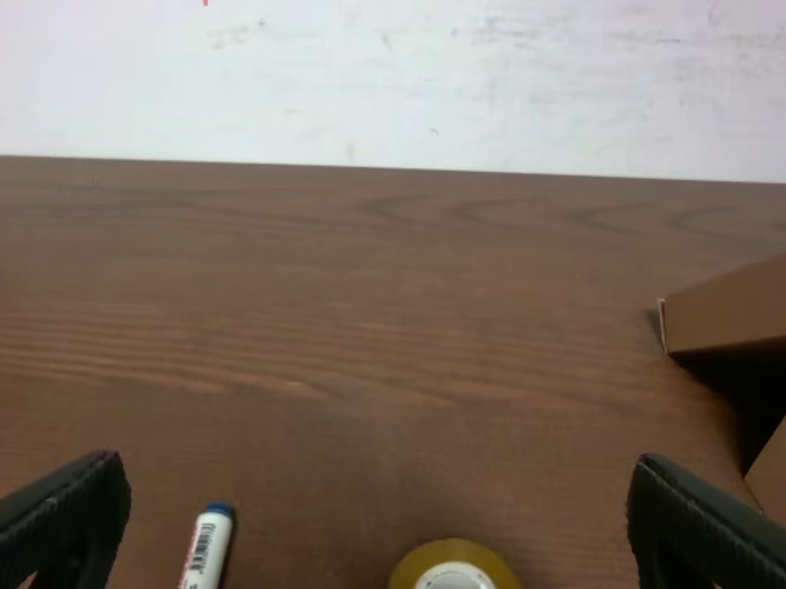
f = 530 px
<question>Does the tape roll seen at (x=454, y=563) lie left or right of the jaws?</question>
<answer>right</answer>
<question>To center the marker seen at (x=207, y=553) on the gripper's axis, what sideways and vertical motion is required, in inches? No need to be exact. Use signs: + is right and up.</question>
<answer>(-3, -5)</answer>
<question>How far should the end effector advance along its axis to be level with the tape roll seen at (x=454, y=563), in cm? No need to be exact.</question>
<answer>7</answer>
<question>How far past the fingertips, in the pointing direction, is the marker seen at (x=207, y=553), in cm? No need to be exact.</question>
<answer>8</answer>
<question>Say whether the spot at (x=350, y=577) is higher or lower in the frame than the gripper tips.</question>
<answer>lower</answer>
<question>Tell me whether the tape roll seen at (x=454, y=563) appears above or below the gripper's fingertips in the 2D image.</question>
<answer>below</answer>
